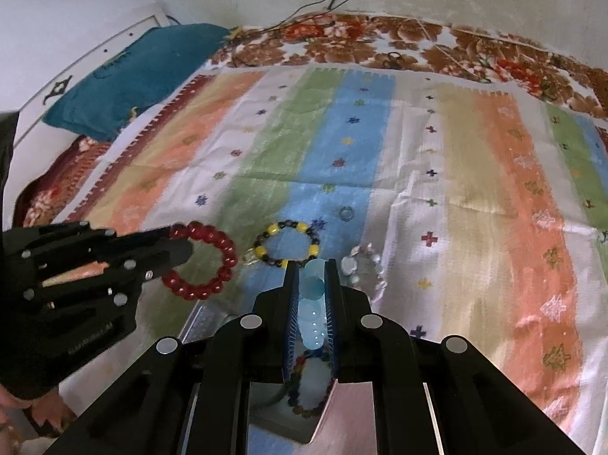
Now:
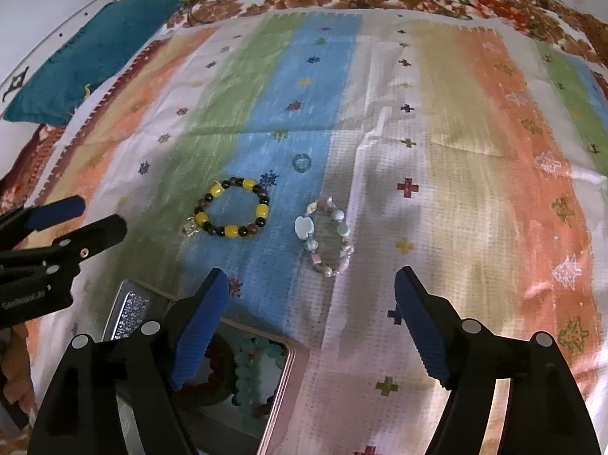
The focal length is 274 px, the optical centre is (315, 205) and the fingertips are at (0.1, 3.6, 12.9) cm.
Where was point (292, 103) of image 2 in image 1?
[337, 160]
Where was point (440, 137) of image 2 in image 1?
[457, 199]
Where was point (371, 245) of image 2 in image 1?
[399, 281]
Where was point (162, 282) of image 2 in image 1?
[223, 300]
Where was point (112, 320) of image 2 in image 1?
[185, 328]
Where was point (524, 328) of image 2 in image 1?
[514, 349]
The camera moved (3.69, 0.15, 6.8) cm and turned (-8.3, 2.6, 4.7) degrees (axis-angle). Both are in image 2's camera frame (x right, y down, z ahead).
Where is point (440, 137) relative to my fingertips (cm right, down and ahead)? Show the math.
Same point in image 1: (457, 199)
Lens distortion: too large to triangulate
Estimated depth ≈ 27.0 cm
Right of the camera ≈ 13.6 cm
Down from the camera ≈ -7.4 cm
Offset = (right, down, depth) - fingertips = (13.6, -7.4, 27.0) - (0.1, 3.6, 12.9) = (13.5, -11.0, 14.1) cm
Between the fingers? no
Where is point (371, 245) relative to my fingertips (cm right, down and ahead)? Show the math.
Same point in image 1: (399, 281)
Lens distortion: too large to triangulate
Estimated depth ≈ 22.4 cm
Right of the camera = (x - centre x) · depth / focal length = (371 - 315) · 22.4 / 274 = 4.6 cm
Down from the camera = (y - centre y) · depth / focal length = (245 - 205) · 22.4 / 274 = 3.3 cm
Offset = (right, down, depth) - fingertips = (4.6, 3.3, 22.4) - (0.1, 3.6, 12.9) = (4.5, -0.3, 9.5) cm
Between the fingers? no
